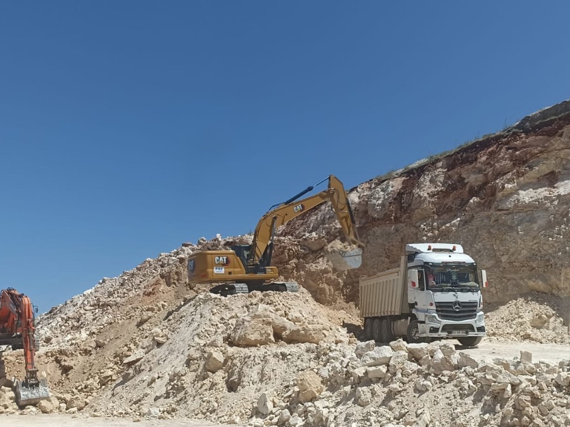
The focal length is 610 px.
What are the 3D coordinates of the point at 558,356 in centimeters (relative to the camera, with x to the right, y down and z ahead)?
(676, 354, 1490)

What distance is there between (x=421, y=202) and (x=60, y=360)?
1733cm

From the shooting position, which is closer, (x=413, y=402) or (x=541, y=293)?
(x=413, y=402)

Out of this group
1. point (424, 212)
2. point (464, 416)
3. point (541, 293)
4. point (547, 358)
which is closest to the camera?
point (464, 416)

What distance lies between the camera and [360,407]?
41.0 ft

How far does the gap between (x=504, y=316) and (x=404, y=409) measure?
41.4 ft

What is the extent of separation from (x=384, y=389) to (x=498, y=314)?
12208mm

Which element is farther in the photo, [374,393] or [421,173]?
[421,173]

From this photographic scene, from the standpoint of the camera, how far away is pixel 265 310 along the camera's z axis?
1926cm

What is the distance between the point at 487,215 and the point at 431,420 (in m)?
16.6

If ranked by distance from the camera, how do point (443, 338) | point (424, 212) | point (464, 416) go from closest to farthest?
point (464, 416) < point (443, 338) < point (424, 212)

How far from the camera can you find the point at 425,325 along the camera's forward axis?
58.0 feet

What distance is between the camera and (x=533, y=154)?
25780mm

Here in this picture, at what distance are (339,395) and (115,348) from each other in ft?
40.7

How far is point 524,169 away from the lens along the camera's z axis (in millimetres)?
25634

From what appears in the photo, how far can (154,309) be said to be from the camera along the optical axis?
82.9 feet

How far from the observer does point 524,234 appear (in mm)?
24101

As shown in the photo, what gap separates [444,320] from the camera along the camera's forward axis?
17490mm

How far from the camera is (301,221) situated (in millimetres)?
34255

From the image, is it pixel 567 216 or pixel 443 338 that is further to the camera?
pixel 567 216

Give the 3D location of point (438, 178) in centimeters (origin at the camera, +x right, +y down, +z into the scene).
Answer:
(736, -166, 2930)

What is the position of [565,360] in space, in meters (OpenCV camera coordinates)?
(5.10, 2.68, 10.98)

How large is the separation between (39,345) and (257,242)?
11345mm
